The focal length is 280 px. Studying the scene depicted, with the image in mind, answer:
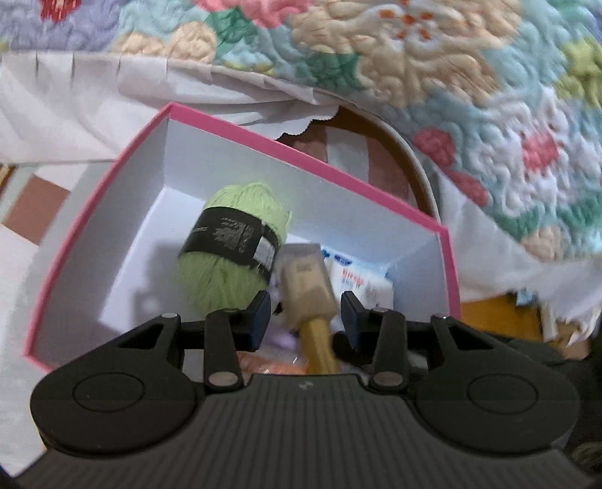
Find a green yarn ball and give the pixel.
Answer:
[233, 256]

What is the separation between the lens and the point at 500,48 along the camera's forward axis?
4.93 inches

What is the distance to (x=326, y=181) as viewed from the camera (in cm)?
23.3

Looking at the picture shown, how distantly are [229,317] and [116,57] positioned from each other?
257 mm

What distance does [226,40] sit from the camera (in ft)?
0.675

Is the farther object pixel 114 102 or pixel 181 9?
pixel 114 102

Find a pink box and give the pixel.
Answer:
(298, 155)

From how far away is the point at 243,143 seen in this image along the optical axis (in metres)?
0.210

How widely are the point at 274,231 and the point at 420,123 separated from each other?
158mm

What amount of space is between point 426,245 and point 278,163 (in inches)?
6.86

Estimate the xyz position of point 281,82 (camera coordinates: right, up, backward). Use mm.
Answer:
(-20, 142, -239)

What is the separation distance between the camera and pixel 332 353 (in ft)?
0.620

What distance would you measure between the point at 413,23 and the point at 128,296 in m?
0.305

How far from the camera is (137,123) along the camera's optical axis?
0.794 feet

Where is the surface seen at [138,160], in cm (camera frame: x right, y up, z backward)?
(-11.9, 5.2, -17.4)

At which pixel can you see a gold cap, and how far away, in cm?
(306, 286), 20.7 cm

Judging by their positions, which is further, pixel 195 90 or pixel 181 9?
pixel 195 90

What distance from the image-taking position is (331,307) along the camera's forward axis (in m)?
0.204

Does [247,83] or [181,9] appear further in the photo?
[247,83]

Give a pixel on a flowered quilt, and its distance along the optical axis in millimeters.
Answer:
[414, 56], 167 millimeters

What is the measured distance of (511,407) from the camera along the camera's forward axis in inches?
1.57
